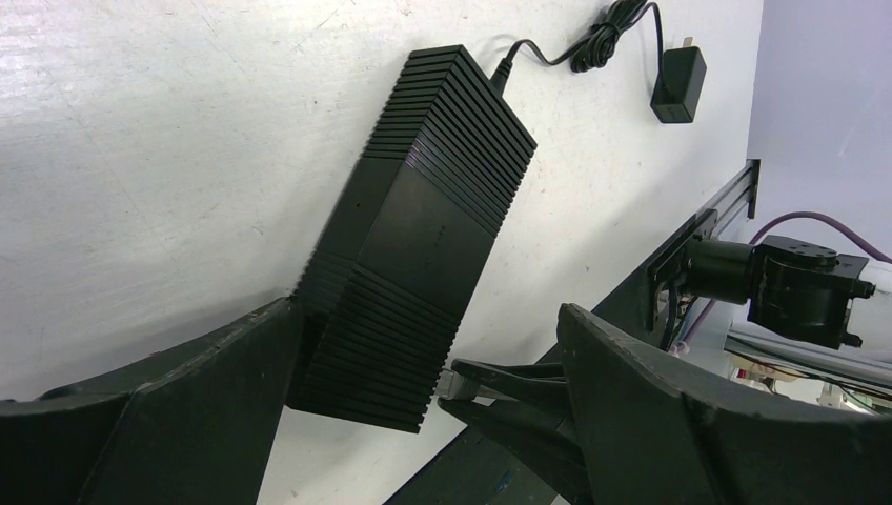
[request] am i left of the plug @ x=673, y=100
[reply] Yes
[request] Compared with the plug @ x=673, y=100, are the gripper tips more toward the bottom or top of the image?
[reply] Bottom
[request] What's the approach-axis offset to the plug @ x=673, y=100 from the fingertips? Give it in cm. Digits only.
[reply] 23.8
